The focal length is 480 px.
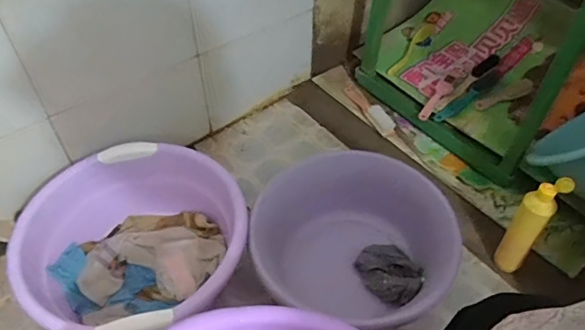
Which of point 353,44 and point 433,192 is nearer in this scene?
point 433,192

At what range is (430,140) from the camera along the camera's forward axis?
3.661ft

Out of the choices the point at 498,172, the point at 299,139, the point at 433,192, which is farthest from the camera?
the point at 299,139

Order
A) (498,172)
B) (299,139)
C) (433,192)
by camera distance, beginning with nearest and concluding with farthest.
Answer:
(433,192), (498,172), (299,139)

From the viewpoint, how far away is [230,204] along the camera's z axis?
85.6cm

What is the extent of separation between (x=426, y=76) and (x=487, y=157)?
269mm

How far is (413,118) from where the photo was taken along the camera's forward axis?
115.1 cm

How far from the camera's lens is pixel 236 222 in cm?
81.7

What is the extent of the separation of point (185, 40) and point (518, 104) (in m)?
0.774

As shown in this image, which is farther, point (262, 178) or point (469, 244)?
point (262, 178)

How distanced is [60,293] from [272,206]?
0.430 meters

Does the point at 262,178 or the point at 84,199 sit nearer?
the point at 84,199

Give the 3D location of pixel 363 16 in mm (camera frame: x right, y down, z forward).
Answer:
(182, -380, 1229)

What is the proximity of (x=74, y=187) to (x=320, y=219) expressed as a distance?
0.498 meters

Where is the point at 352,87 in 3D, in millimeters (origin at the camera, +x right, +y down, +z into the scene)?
(154, -198, 1236)

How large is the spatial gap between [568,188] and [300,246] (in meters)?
0.534

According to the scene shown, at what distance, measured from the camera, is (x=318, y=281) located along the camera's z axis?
1082 millimetres

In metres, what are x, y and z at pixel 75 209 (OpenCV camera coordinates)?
(-0.430, 0.089, 0.955)

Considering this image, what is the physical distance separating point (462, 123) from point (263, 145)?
0.468 metres

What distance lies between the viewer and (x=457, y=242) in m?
0.943

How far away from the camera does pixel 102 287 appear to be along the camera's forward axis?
0.884 metres

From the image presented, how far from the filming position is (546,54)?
3.777ft

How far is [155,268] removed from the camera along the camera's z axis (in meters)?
0.903
